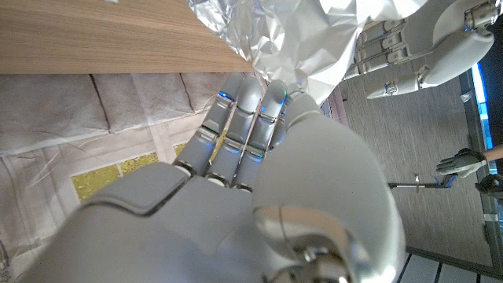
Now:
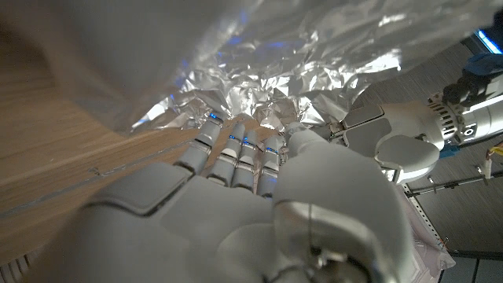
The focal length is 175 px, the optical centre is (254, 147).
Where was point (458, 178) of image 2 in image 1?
[398, 181]
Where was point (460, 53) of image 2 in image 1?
hidden
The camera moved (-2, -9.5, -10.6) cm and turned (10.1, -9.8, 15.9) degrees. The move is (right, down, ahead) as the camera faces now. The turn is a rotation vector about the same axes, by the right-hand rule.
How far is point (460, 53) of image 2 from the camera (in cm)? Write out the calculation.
Same point in image 1: hidden, so can't triangulate
Estimated depth ≈ 119.9 cm
